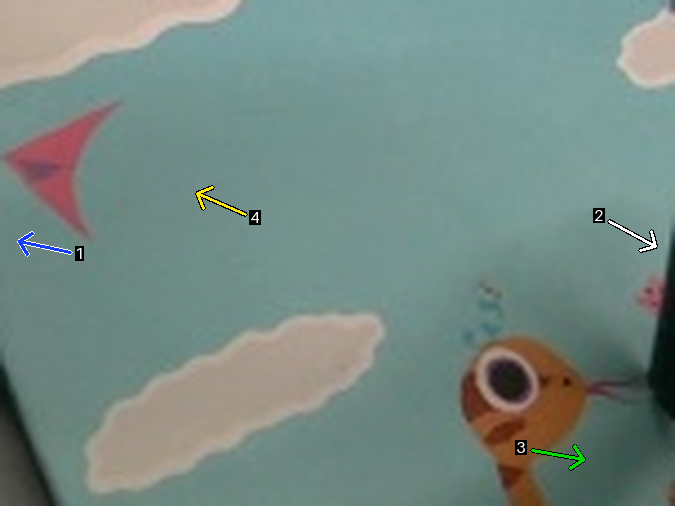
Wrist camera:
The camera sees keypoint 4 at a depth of 9.6cm.
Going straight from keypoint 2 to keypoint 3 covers 2.4cm.
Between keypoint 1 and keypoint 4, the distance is 1.8cm.
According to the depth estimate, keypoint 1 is 8.9cm from the camera.
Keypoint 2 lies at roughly 10.4cm from the camera.
